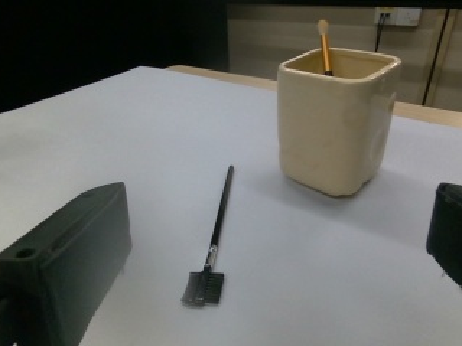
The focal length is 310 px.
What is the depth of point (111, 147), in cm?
39.3
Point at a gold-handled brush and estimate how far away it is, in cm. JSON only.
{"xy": [325, 48], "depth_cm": 29.1}
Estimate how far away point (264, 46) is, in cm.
166.2
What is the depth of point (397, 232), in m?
0.25
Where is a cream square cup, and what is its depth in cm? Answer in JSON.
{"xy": [337, 129], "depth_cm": 24.0}
